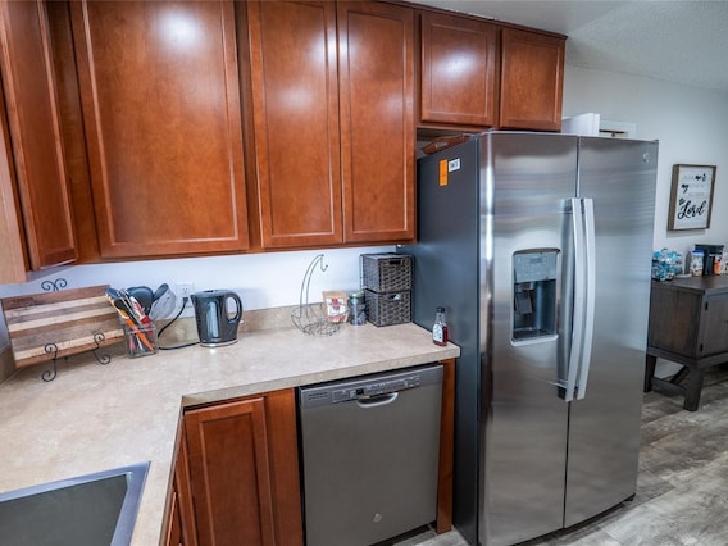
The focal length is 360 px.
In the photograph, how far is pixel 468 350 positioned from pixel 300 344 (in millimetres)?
730

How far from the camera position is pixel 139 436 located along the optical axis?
935 millimetres

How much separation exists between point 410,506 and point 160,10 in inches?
86.6

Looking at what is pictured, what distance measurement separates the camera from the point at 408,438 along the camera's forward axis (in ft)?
4.94

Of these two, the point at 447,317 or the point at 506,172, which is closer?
the point at 506,172

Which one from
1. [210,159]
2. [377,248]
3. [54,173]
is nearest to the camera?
[54,173]

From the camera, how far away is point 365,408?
4.61 ft

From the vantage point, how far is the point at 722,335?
273 cm

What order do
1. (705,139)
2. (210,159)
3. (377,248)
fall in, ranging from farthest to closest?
(705,139) > (377,248) > (210,159)

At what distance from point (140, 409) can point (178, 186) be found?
0.81 metres

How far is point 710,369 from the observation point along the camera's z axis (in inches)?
135

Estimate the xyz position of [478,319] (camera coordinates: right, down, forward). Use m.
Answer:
(0.45, 0.18, 1.42)

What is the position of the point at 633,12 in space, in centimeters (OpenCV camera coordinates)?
(128, -124, 176)

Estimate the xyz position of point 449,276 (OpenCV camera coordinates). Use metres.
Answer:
(0.37, 0.01, 1.59)

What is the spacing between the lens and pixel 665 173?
2.99 meters

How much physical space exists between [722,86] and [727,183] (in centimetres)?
85

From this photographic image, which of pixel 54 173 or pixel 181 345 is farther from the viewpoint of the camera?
pixel 181 345

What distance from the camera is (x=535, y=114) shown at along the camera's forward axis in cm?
190

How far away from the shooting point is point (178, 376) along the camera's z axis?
130cm

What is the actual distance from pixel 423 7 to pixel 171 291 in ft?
5.74

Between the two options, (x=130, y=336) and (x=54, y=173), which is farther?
(x=130, y=336)

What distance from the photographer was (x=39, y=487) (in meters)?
0.76

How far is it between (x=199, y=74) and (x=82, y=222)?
2.29 feet
